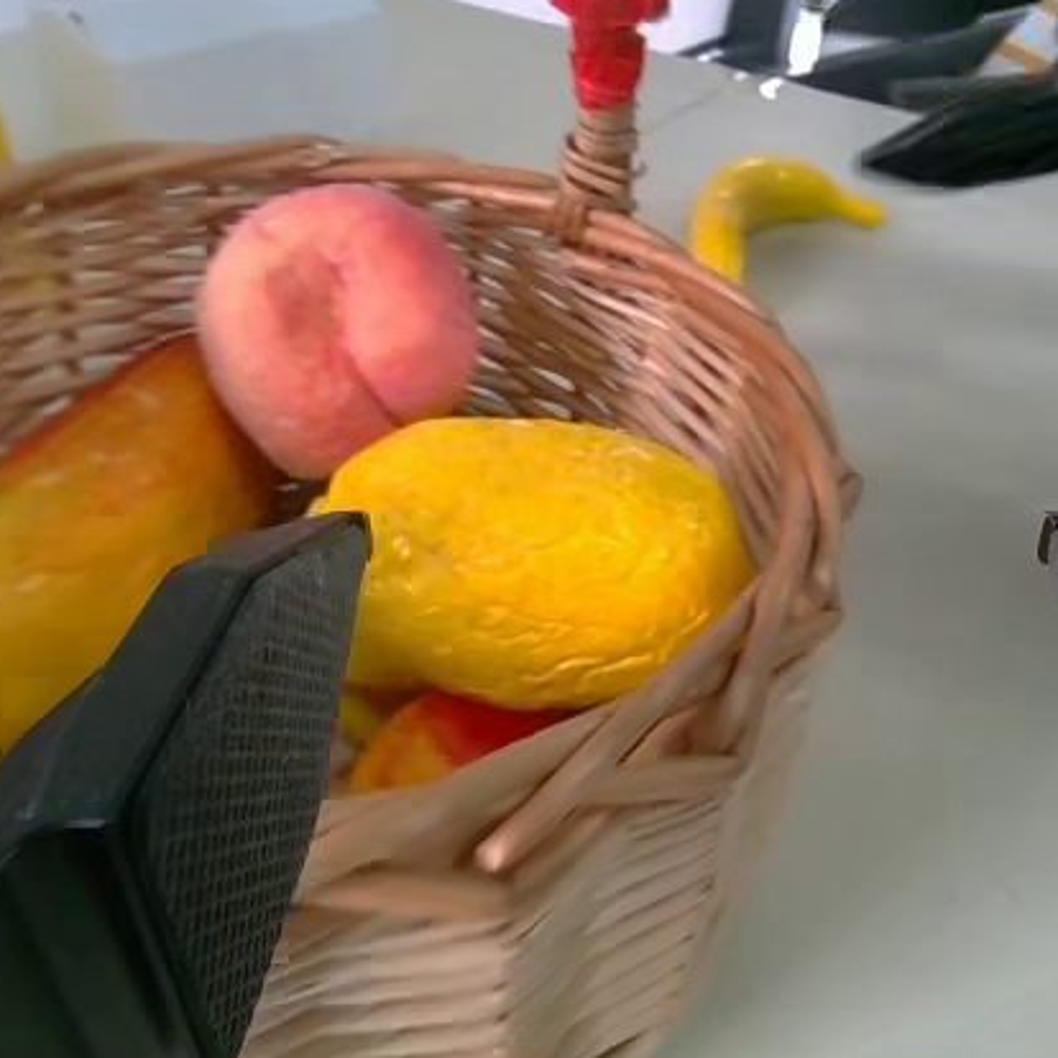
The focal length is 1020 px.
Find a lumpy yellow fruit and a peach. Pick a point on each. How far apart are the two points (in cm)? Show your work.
Lumpy yellow fruit: pixel (550, 555), depth ≈ 16.3 cm
Peach: pixel (336, 305), depth ≈ 21.5 cm
Offset across the image ≈ 6.9 cm
Depth offset = 21.5 − 16.3 = 5.2 cm
Distance = √(offset across the image² + depth offset²) = √(6.9² + 5.2²) = 8.6 cm
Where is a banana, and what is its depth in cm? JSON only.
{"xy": [755, 192], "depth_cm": 48.8}
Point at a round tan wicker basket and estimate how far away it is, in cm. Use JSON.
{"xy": [509, 918], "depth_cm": 11.1}
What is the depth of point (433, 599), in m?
0.17
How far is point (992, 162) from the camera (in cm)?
28.9
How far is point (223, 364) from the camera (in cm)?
21.6
